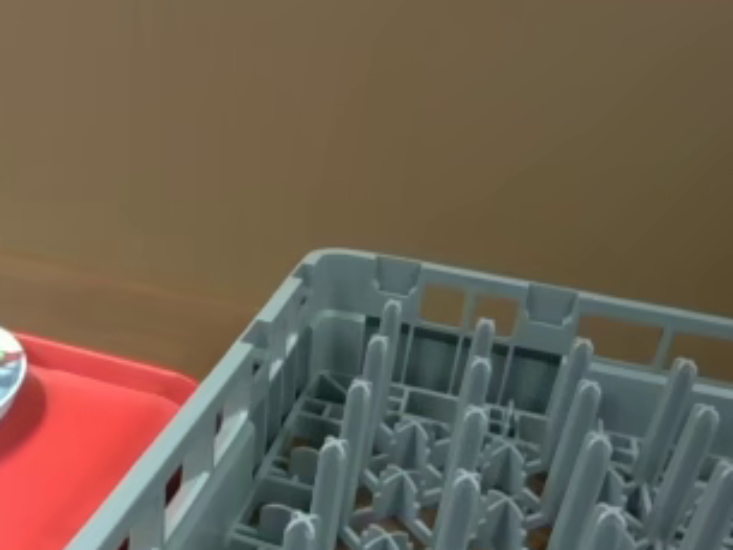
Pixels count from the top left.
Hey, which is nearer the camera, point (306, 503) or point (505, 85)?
Point (306, 503).
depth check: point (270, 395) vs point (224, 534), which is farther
Point (270, 395).
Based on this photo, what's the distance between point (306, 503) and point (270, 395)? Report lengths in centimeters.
6 cm.
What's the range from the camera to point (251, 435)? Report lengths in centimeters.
37 cm.
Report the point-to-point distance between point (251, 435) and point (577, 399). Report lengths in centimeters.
17 cm.
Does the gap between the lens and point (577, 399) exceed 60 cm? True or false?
False.
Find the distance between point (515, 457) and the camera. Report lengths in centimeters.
44 cm.
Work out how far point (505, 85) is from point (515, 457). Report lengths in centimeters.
28 cm.
